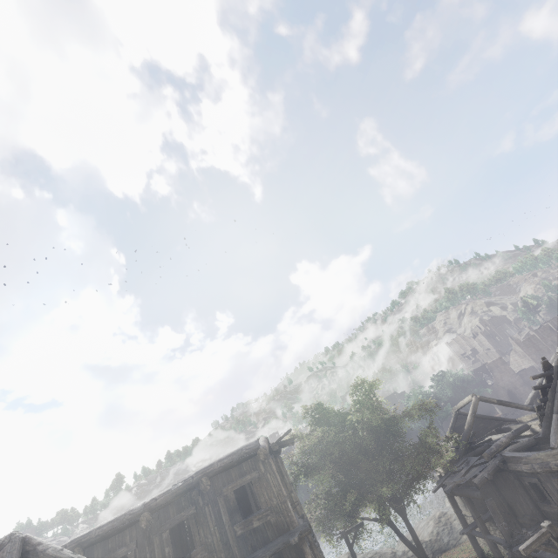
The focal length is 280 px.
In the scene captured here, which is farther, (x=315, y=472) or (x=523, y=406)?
(x=523, y=406)

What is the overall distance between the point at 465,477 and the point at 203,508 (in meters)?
16.3

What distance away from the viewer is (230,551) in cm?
907

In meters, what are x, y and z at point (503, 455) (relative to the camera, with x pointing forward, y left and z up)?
(16.05, -12.91, -10.15)

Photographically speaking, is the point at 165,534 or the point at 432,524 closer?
the point at 165,534

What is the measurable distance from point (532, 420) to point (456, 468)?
875 cm

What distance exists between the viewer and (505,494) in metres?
16.8

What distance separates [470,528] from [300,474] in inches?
446

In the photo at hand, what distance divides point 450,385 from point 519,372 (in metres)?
15.5

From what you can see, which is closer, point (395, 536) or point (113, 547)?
point (113, 547)

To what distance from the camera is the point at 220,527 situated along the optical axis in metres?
9.40

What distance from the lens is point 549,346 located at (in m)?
61.8

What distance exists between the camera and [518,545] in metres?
13.7

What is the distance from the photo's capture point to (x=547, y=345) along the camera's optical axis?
203 ft

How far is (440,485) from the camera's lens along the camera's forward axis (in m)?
18.5

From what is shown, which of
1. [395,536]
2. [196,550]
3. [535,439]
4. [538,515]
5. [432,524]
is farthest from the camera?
[395,536]

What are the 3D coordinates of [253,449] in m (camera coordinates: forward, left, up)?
(10.54, 0.97, -6.44)

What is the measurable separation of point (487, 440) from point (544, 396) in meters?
9.44

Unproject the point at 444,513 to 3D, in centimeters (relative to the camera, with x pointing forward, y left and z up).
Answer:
(2583, -1530, -2167)

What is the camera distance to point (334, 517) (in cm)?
2055

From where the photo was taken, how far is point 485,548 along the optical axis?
20.1 metres

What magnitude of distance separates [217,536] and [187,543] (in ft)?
9.46

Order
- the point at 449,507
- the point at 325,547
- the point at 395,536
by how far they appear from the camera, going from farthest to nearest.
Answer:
1. the point at 325,547
2. the point at 395,536
3. the point at 449,507
